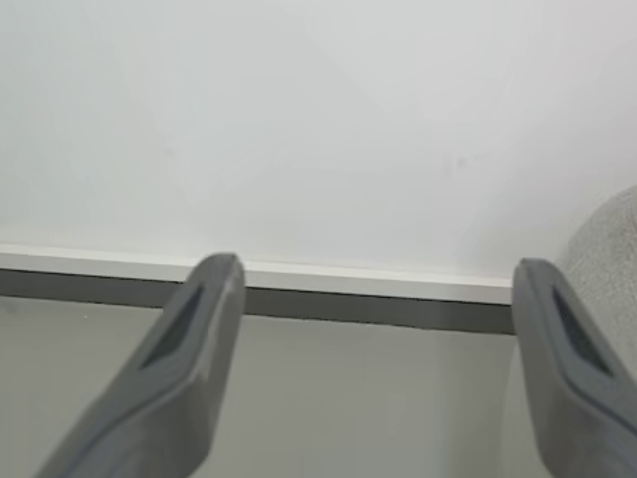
**For this image, is the point at (343, 477) less than 80 cm away from the camera? Write 1 for yes and 0 for no.**
1

**For this image, is the point at (208, 47) less than 100 cm away from the camera? Write 1 for yes and 0 for no.**
1

**For this image, is the point at (484, 377) less than 42 cm away from the camera? Write 1 for yes and 0 for no.**
0

**For this image, is the point at (59, 290) less than 50 cm away from the camera? Write 1 for yes and 0 for no.**
0

